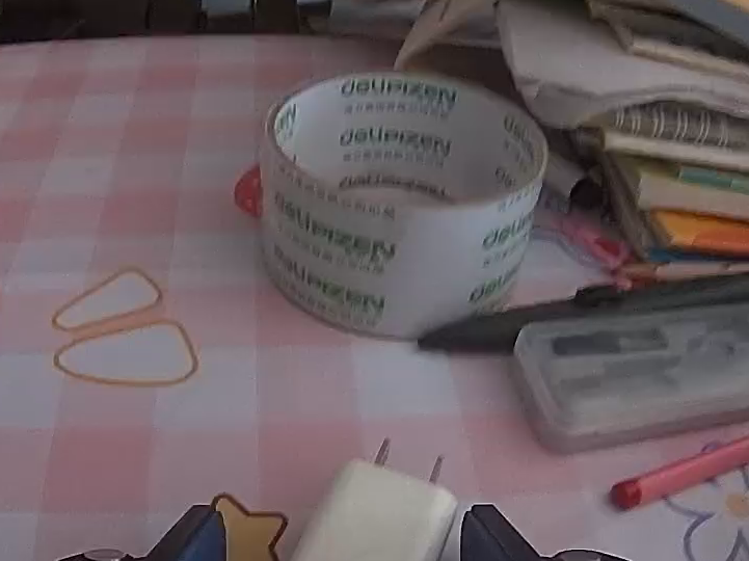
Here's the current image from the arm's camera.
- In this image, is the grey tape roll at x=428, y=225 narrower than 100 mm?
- yes
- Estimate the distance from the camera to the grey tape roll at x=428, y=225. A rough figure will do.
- 189 mm
